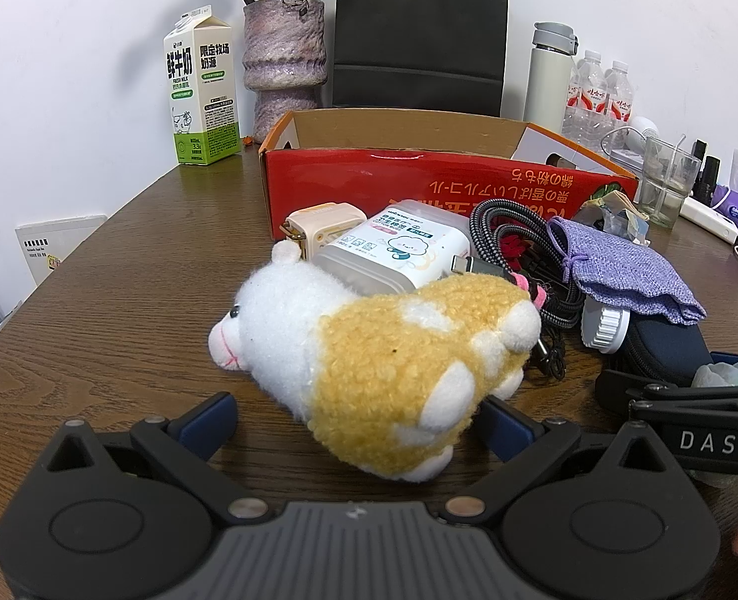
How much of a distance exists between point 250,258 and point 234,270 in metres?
0.018

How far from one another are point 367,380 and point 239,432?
77mm

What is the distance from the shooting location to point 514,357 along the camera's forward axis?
137 mm

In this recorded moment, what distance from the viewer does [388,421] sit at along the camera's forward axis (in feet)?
0.325

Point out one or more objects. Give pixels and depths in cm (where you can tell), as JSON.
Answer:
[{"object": "braided cable", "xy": [517, 253]}, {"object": "white wipes pack", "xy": [397, 253], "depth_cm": 17.8}, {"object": "vase", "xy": [283, 59], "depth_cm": 43.9}, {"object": "milk carton", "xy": [203, 89], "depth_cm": 39.4}, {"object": "red cardboard box", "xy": [412, 184], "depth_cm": 25.1}]

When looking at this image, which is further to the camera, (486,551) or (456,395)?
(456,395)

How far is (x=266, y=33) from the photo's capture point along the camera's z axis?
1.363ft

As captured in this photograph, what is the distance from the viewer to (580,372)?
0.574ft

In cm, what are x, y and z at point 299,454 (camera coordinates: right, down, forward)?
(-2.8, 6.2, 13.8)

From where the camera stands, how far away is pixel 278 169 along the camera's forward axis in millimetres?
237

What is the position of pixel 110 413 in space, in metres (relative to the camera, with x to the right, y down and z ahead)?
(-0.126, 0.055, 0.144)

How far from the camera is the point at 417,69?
0.462 meters

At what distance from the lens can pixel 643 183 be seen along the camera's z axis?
0.379 meters

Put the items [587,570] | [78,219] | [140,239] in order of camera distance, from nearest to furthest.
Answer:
1. [587,570]
2. [140,239]
3. [78,219]

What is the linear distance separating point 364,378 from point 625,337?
0.490 feet

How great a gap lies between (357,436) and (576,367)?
0.450 ft

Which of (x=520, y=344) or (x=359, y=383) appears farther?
(x=520, y=344)

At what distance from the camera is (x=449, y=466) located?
0.135 meters
